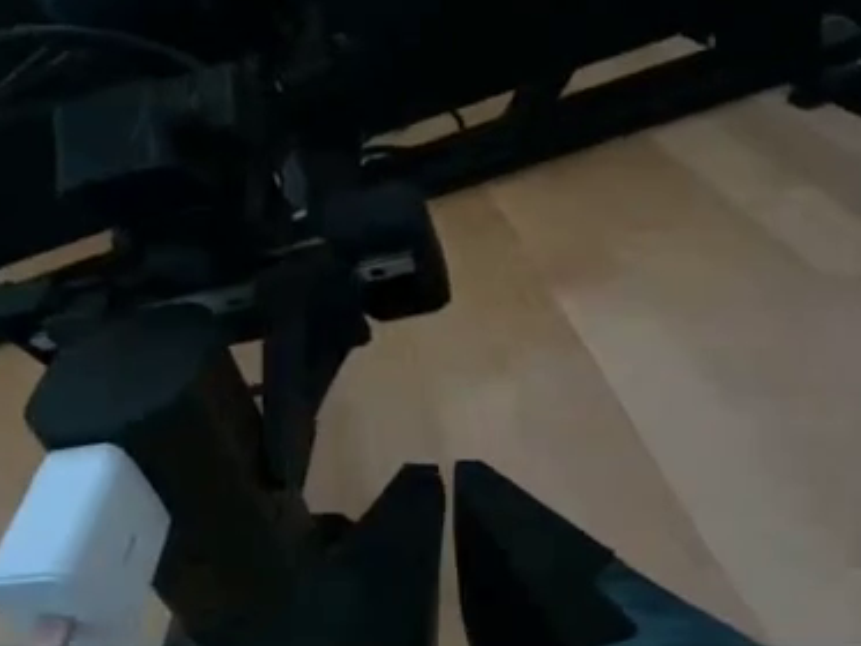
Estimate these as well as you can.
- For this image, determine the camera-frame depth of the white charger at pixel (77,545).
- 19.0 centimetres from the camera.
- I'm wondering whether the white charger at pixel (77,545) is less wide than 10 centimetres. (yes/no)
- yes
